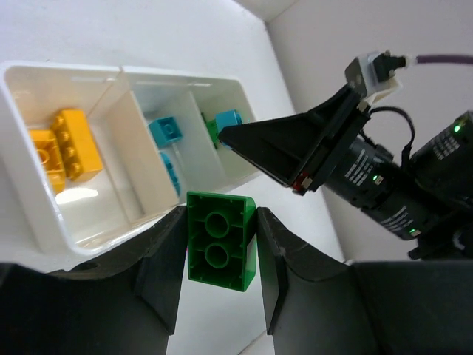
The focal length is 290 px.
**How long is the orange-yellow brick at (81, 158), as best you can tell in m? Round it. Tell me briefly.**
Tip to tip, the orange-yellow brick at (81, 158) measures about 0.07 m.

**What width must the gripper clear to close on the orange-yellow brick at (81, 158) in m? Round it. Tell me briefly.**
The span of the orange-yellow brick at (81, 158) from edge to edge is 0.03 m.

